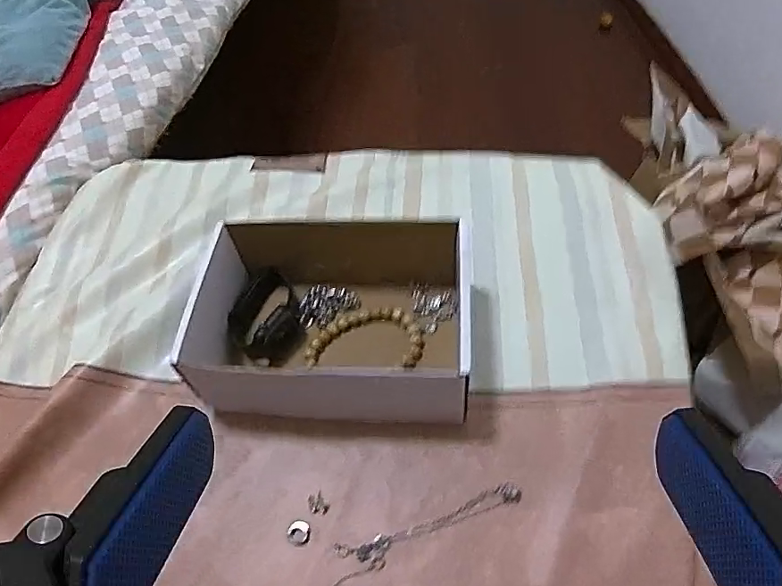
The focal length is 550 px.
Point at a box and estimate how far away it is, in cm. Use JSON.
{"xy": [360, 381], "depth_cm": 30.7}
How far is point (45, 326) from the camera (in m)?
0.398
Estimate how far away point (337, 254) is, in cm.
40.3
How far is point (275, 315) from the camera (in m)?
0.371
